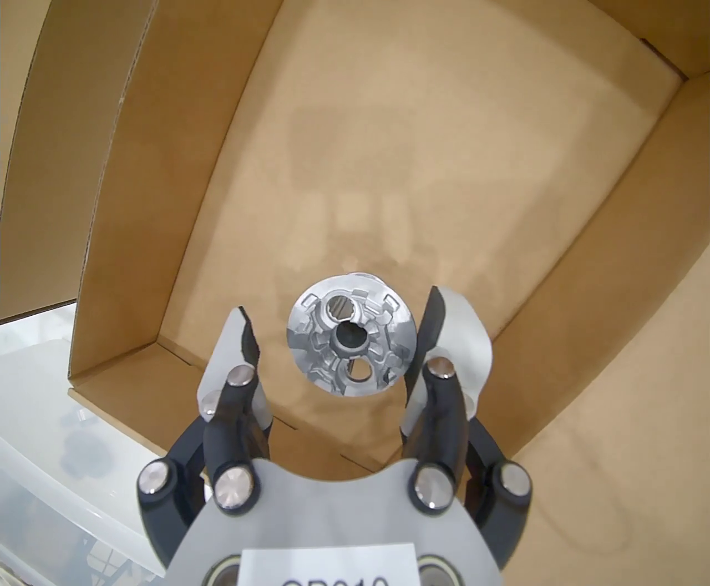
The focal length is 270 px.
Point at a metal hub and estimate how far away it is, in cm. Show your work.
Pixel: (350, 342)
Edge pixels: (306, 290), (396, 380)
Apparent size = sqrt((396 - 306)^2 + (380 - 290)^2) = 127 px
True size ≈ 5.3 cm
Depth = focal length * true size / apparent size = 270 * 5.3 / 127 = 11.3 cm
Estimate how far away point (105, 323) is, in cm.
14.5
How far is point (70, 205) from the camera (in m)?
0.147
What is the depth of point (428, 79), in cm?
13.5
